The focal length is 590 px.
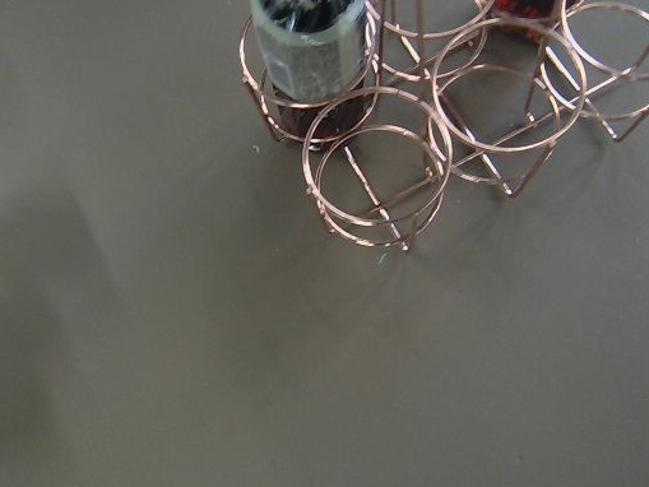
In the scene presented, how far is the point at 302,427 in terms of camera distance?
1.416 feet

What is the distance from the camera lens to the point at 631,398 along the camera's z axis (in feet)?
1.354

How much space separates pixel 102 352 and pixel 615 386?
1.240ft

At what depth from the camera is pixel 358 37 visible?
0.321 metres

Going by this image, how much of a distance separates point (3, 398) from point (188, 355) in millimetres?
156

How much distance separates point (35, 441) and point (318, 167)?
0.307 meters

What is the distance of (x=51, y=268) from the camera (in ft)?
1.575

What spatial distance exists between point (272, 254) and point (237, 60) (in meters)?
0.171

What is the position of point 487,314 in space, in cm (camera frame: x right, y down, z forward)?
(11.8, 5.1, 43.5)

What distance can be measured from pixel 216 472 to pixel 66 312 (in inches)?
6.90

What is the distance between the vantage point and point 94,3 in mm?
531

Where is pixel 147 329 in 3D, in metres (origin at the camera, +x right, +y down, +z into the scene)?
(-0.139, 0.068, 0.460)

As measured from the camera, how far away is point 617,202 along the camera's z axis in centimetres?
44.3

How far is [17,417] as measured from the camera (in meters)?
0.456

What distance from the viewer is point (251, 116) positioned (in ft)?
1.605

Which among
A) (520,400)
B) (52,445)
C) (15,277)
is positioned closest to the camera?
(520,400)

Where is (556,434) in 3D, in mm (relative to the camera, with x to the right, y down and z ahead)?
(159, 131, 413)

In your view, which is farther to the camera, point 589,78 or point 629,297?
point 589,78

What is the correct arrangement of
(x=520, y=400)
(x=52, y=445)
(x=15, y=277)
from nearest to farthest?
(x=520, y=400), (x=52, y=445), (x=15, y=277)

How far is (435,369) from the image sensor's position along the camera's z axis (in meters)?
0.431

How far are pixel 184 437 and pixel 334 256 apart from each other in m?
0.177

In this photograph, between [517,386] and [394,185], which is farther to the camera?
[394,185]

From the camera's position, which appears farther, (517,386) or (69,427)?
(69,427)
